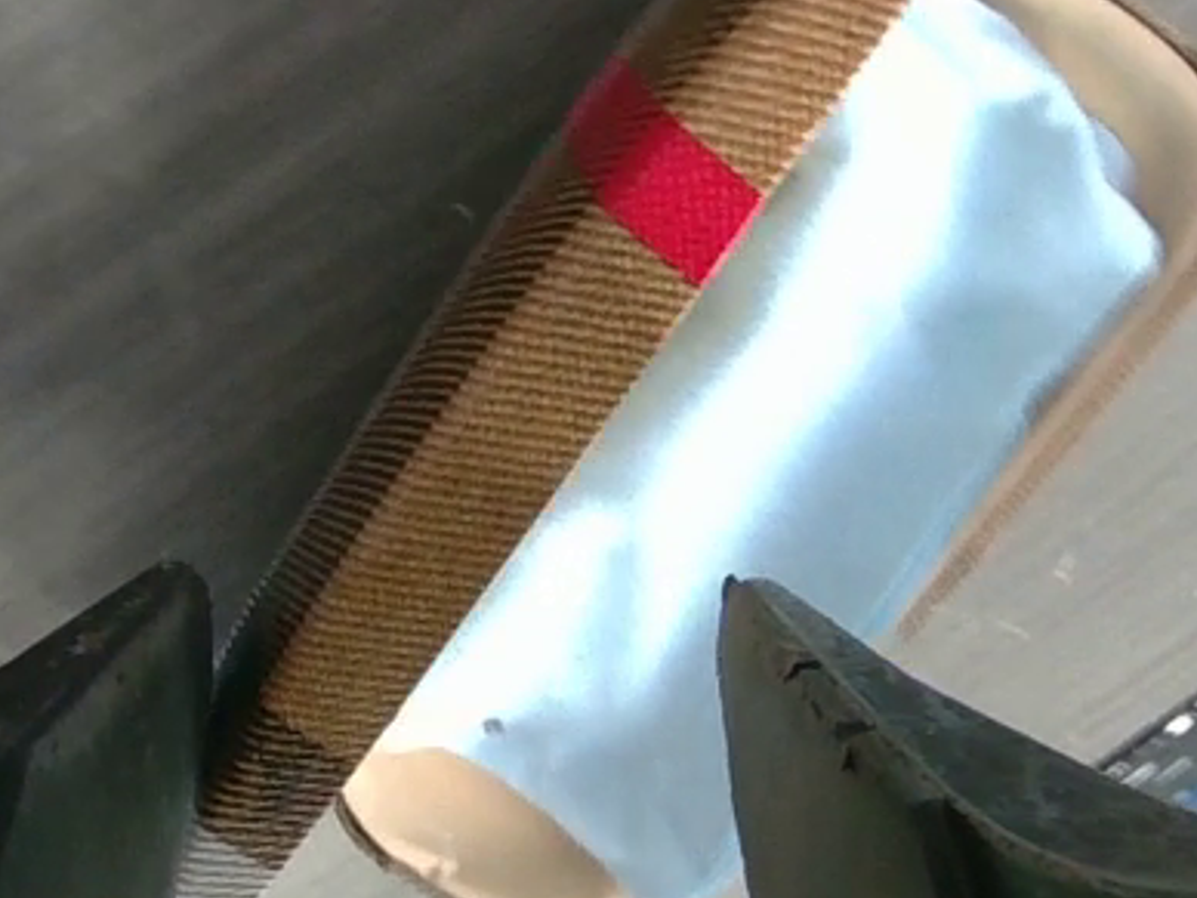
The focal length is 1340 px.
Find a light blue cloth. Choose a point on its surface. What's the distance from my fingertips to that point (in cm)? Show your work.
Where the fingertips would meet: at (458, 582), depth ≈ 14.9 cm
Light blue cloth: at (939, 260), depth ≈ 16.9 cm
Ahead = object depth - fingertip depth = 16.9 - 14.9 = 2.0 cm
Right of the fingertips ≈ 6.1 cm
Down from the fingertips ≈ -3.8 cm
Total distance = √(ahead² + right² + down²) = √(2.0² + 6.1² + (-3.8)²) = 7.5 cm
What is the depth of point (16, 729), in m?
0.09
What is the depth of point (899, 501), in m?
0.18
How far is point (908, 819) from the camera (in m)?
0.08
